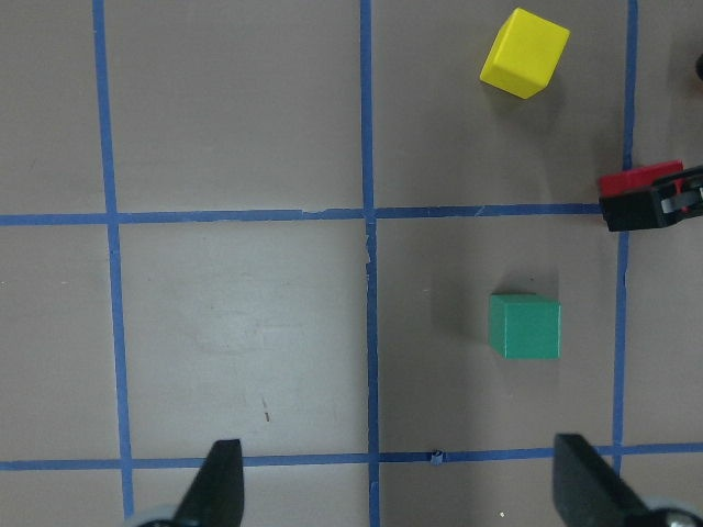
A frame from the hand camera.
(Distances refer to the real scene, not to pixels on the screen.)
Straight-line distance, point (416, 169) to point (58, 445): 0.435 m.
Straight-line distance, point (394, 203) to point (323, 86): 0.126 m.
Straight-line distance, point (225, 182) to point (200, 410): 0.219 m.
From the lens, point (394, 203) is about 0.477 m away.
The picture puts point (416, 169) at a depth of 0.474 m.
